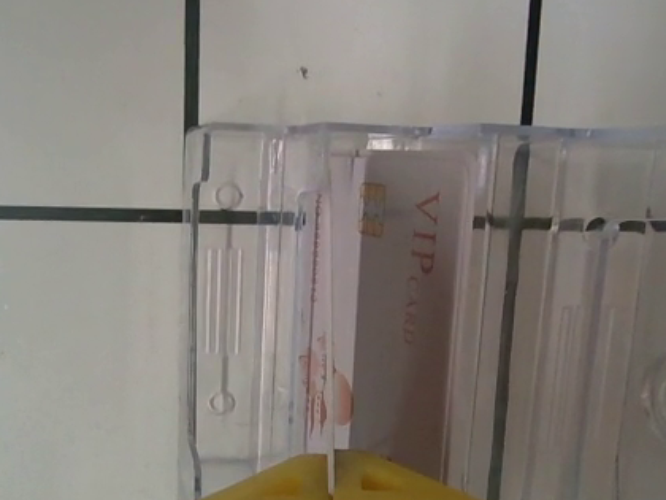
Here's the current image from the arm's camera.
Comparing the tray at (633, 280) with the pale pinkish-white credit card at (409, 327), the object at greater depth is the tray.
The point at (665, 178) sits 8.0 inches from the camera.
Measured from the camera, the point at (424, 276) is 3.7 inches away.
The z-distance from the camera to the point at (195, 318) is 7.1 inches.
